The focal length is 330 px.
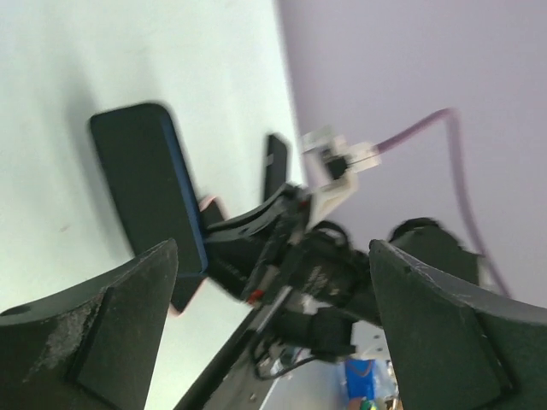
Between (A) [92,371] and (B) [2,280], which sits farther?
(B) [2,280]

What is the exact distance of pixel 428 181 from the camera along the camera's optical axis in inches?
28.43

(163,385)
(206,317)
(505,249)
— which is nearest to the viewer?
(163,385)

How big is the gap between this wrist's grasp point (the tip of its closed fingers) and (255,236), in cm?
11.8

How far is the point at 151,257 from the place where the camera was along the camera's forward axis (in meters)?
0.119

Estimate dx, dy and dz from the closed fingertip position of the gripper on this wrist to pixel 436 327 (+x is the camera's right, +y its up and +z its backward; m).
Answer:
(0.043, -0.013, 0.064)

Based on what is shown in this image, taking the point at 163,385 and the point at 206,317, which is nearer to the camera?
the point at 163,385

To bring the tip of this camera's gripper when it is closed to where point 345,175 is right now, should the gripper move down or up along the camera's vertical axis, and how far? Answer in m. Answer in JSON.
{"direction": "up", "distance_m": 0.041}

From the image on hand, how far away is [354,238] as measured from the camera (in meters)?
0.851

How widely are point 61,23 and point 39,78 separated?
0.180ft

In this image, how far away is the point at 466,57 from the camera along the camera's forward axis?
61.0cm

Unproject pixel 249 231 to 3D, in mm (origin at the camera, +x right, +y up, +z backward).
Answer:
(-22, -20, -273)

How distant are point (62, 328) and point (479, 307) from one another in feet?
0.294

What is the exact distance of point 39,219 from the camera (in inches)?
10.25

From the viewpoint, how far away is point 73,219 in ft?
0.933

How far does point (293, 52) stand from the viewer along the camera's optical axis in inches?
28.65

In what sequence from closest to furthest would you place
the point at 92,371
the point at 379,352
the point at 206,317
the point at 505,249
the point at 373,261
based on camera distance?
the point at 92,371 → the point at 373,261 → the point at 206,317 → the point at 379,352 → the point at 505,249

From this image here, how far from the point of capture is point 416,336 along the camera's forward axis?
3.85 inches

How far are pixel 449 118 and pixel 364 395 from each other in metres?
0.827

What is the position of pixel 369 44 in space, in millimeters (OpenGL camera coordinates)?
(187, 327, -665)

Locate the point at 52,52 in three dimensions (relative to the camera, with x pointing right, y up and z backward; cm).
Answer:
(-18.4, 12.7, -27.1)

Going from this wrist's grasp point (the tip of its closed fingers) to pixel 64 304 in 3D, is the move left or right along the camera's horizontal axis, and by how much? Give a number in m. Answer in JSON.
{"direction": "left", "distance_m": 0.049}

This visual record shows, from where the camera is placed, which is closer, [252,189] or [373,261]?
[373,261]

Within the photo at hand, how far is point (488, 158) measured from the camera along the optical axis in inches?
25.95

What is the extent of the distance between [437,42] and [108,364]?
2.379 ft

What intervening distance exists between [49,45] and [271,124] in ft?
1.290

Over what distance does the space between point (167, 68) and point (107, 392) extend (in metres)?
0.375
